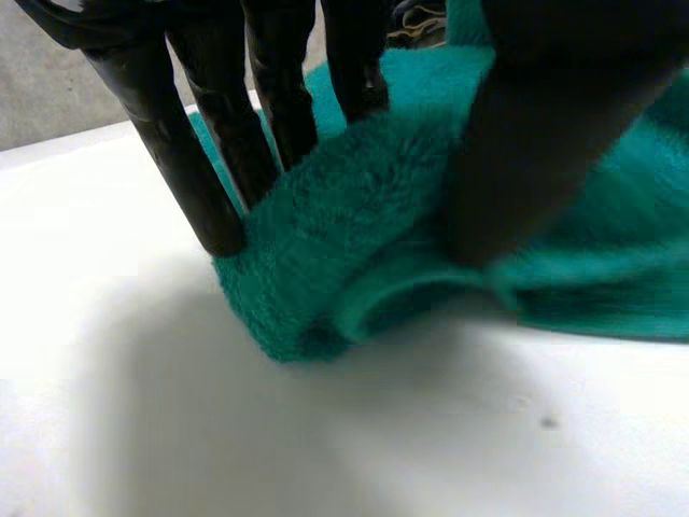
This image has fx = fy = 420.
the surface at <46, 154> → the surface at <46, 42> length	0.179 metres.
sensor-to-surface at <282, 443> distance	0.171 metres.
depth at the surface at <404, 45>	0.567 metres.
Euclidean the surface at <282, 443>–the surface at <404, 45>	0.549 metres.
farther object (the surface at <122, 125> | the surface at <46, 154>)	The surface at <122, 125>.
range to the surface at <46, 42>	0.540 metres.
